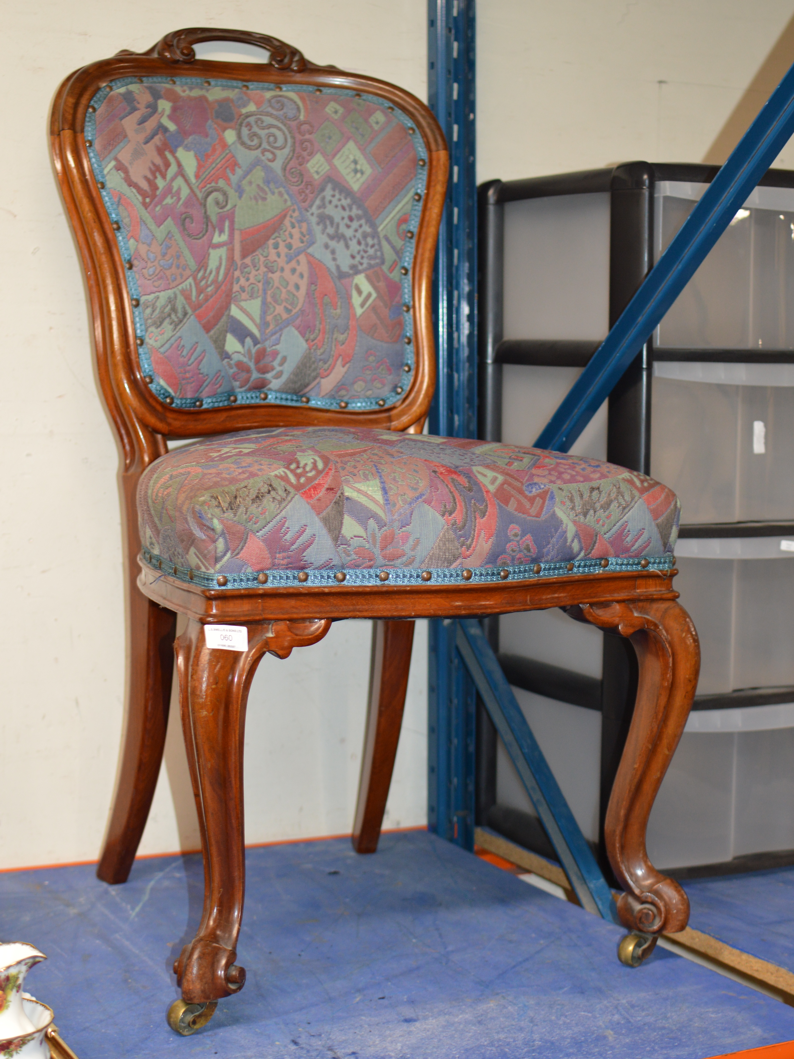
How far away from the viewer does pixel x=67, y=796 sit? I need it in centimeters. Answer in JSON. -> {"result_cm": 202.9}
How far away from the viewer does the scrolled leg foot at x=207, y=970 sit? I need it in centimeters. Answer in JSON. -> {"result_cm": 144.6}
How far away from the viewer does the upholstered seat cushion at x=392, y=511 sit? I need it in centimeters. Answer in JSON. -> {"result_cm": 144.9}
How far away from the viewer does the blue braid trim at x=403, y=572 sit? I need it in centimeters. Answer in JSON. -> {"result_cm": 145.9}
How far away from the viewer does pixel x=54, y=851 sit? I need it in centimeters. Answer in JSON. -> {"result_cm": 202.2}
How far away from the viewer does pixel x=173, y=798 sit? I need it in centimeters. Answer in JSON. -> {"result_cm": 208.2}
